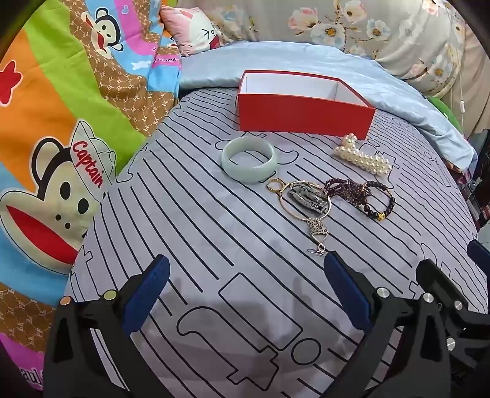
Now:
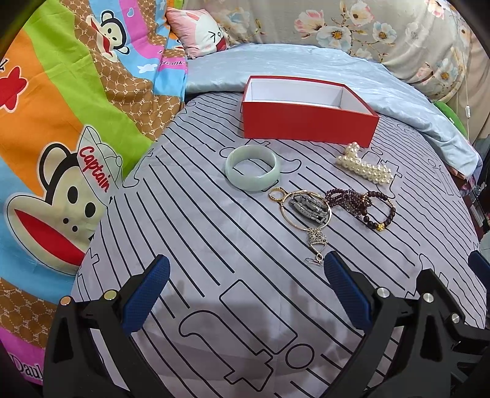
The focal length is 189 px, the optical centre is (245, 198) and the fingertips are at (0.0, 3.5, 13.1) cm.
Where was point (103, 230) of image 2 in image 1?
[96, 227]
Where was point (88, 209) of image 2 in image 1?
[81, 205]
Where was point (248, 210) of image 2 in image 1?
[246, 201]
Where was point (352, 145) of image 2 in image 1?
[349, 136]
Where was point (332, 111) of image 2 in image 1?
[328, 103]
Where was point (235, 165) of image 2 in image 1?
[231, 157]
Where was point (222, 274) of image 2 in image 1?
[221, 268]
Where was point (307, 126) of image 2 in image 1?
[303, 118]
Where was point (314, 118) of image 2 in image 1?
[310, 110]
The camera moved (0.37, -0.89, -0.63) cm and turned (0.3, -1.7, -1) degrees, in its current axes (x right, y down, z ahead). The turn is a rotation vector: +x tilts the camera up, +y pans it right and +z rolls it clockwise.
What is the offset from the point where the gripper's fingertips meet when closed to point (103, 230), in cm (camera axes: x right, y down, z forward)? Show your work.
In image 1: (96, 227)
Lens distortion: too large to triangulate
Depth by eye ≈ 19.9 cm
Right of the camera ≈ -19.2 cm
Down from the camera ≈ 4.3 cm
Offset = (right, down, depth) - fingertips = (-19.2, 4.3, 19.9) - (0.0, 3.5, 13.1) = (-19.2, 0.8, 6.8) cm
Is that point where the fingertips would close? no
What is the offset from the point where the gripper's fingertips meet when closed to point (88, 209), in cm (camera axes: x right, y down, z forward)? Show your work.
In image 1: (81, 205)
Lens distortion: too large to triangulate
Depth by eye ≈ 20.9 cm
Right of the camera ≈ -23.3 cm
Down from the camera ≈ 1.6 cm
Offset = (right, down, depth) - fingertips = (-23.3, 1.6, 20.9) - (0.0, 3.5, 13.1) = (-23.3, -1.9, 7.8) cm
Is that point where the fingertips would close? no
